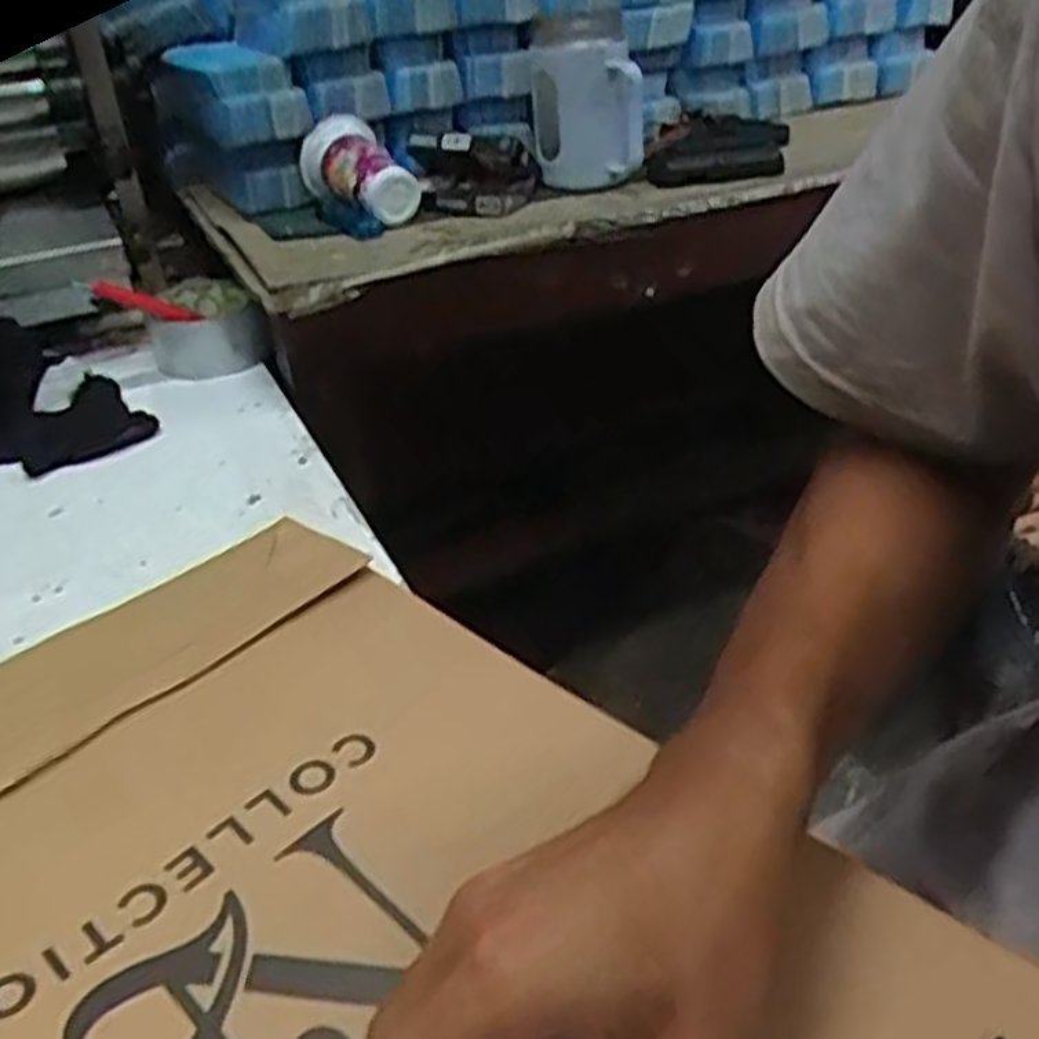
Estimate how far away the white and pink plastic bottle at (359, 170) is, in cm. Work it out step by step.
Edges: (316, 124), (407, 223)
Actual span ~ 10.4 cm
Span in pixels = sqrt((407 - 316)**2 + (223 - 124)**2) = 134 px
Focal length ~ 1040 px
Distance = focal length * actual span / span in pixels = 1040 * 10.4 / 134 = 80.7 cm
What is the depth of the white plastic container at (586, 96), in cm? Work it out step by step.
Edges: (581, 0), (586, 192)
Actual span ~ 15.8 cm
Span in pixels = sqrt((586 - 581)**2 + (192 - 0)**2) = 192 px
Distance = focal length * actual span / span in pixels = 1040 * 15.8 / 192 = 85.6 cm
